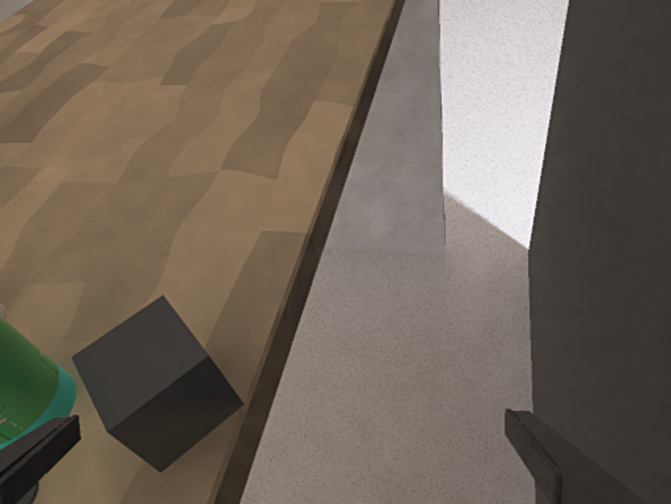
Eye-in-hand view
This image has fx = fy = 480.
What's the straight-line gap from fingertip to the point at [666, 356] (millimetres)? 299 millimetres
In 3D, how far are the fingertips from the cube at [155, 385] (millimetres)? 88 millimetres
right shift needed to reach the point at [244, 235]? Answer yes or no. no
After a 200 millimetres push forward along its pointing axis, is the end effector still shy of the point at [26, 419]? Answer yes or no. no
How much farther forward along the tool axis is the point at [244, 235] than the fingertips (millimetres)? 187 millimetres
Is the tool tip left of the point at [26, 419]? Answer yes or no. no
